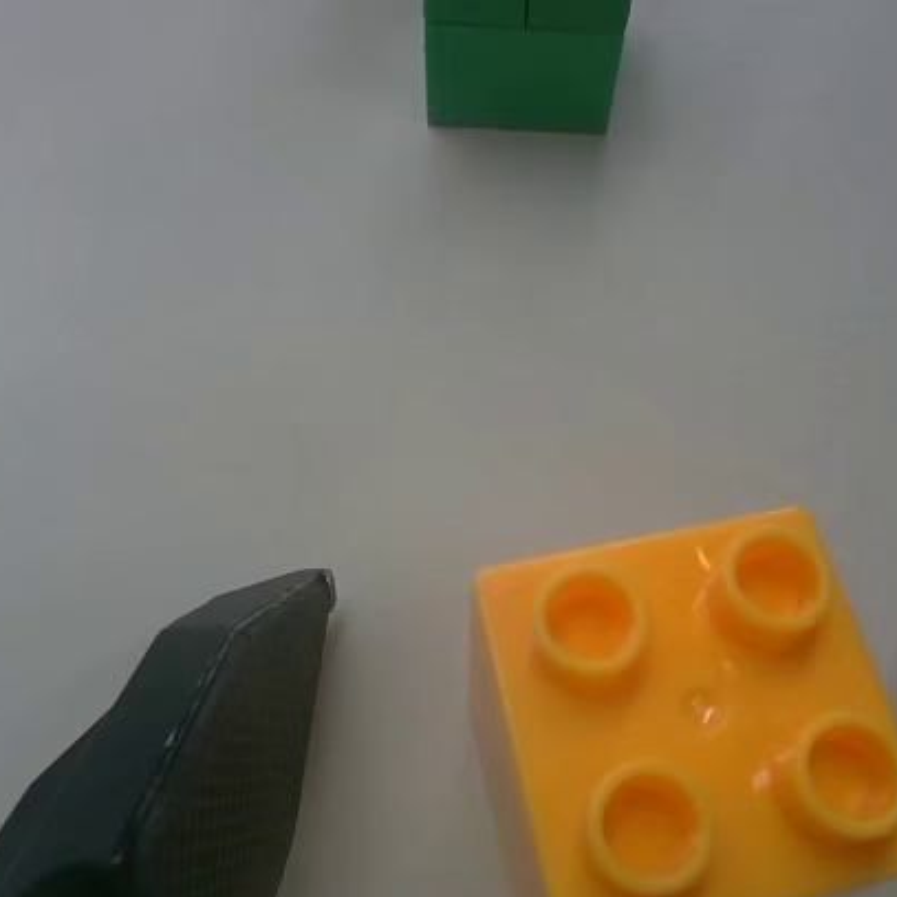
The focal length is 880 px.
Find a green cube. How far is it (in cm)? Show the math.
Position in the image: (501, 78)
Endpoints: (425, 72), (614, 85)
Apparent size = √((614 − 425)² + (85 − 72)²) = 189 px
Real size ≈ 2.9 cm
Distance from the camera = focal length × real size ÷ apparent size = 880 × 2.9 ÷ 189 = 13.5 cm
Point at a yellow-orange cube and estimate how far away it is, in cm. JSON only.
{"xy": [701, 770], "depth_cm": 7.4}
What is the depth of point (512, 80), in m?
0.13
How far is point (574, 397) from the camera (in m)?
0.12
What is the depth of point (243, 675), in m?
0.07
